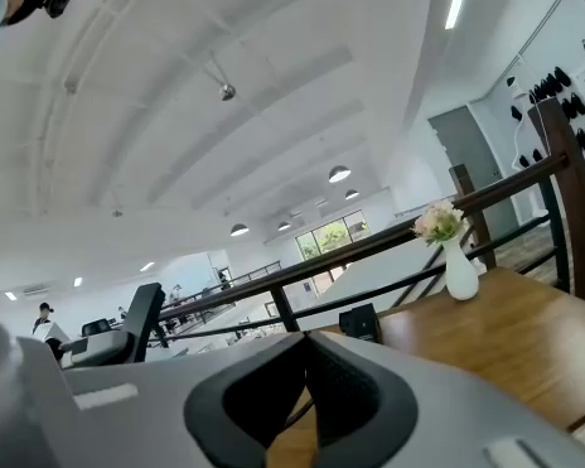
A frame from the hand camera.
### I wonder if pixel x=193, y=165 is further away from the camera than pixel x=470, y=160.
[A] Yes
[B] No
A

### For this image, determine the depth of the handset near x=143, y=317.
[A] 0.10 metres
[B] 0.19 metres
B

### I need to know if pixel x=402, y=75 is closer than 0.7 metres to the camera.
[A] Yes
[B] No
B

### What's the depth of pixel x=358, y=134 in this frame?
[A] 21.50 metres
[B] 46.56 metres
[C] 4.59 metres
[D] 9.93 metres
C

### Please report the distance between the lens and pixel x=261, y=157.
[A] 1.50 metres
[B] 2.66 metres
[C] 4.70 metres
C

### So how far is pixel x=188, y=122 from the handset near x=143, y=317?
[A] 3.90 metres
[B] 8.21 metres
A

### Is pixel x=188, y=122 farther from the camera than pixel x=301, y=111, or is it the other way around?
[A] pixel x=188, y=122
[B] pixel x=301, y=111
B

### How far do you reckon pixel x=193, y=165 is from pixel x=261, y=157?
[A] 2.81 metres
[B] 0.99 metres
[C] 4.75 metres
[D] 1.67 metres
D

